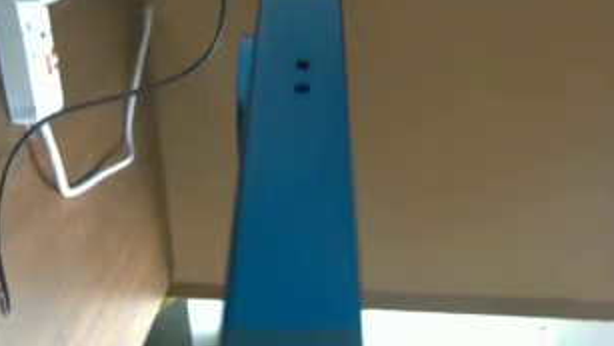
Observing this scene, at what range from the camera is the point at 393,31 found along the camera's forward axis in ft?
2.859

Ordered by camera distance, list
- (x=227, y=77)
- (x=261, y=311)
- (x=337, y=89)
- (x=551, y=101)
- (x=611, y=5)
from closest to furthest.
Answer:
(x=261, y=311)
(x=337, y=89)
(x=611, y=5)
(x=551, y=101)
(x=227, y=77)

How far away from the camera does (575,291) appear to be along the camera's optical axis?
0.997 meters

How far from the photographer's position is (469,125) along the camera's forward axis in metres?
0.909

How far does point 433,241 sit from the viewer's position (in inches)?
38.79

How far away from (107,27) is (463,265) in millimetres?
614

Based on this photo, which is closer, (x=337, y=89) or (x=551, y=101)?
(x=337, y=89)

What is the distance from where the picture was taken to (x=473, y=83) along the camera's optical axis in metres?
0.886

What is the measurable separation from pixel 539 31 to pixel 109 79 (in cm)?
54.8

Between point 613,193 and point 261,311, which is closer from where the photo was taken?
point 261,311

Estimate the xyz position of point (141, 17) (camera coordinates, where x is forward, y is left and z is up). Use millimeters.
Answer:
(896, 226, 212)

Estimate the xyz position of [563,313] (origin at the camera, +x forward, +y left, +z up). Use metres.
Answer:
(1.009, -0.403, -0.221)

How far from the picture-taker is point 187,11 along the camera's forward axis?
0.906m

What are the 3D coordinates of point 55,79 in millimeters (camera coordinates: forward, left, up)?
(576, 222, 82)

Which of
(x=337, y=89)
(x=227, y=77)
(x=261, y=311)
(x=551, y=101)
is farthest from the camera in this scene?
(x=227, y=77)

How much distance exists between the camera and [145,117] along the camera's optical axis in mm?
919

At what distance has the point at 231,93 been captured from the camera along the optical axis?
0.950m

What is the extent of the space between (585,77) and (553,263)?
0.948ft

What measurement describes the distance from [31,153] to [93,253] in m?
0.176

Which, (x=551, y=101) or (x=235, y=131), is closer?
(x=551, y=101)

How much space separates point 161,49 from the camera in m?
0.930

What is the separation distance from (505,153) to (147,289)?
1.772 feet

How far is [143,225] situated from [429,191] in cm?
41.3
